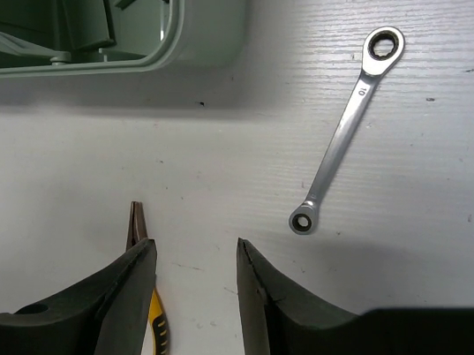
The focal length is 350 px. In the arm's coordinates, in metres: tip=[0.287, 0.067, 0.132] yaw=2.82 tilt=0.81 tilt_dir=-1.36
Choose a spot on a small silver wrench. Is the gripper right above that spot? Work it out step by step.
Small silver wrench: at (303, 221)
Going straight down, the gripper lands at: (279, 200)
Gap right in the picture ≈ 0.018 m
Gap up in the picture ≈ -0.014 m
Picture right, in the arm's axes = (cos(yaw), sin(yaw)) = (cos(2.82), sin(2.82)) = (-0.949, 0.316)
Picture up, in the arm's axes = (-sin(yaw), cos(yaw)) = (-0.316, -0.949)
Move = gap right × picture right + gap up × picture up = 0.018 × (-0.949, 0.316) + (-0.014) × (-0.316, -0.949) = (-0.013, 0.019) m
Goal = tip + move = (0.287, 0.067) + (-0.013, 0.019) = (0.274, 0.086) m
Length of the move = √((-0.013)² + 0.019²) = 0.023 m
Lined up (within 0.02 m)? 0.023 ≥ 0.02, so no
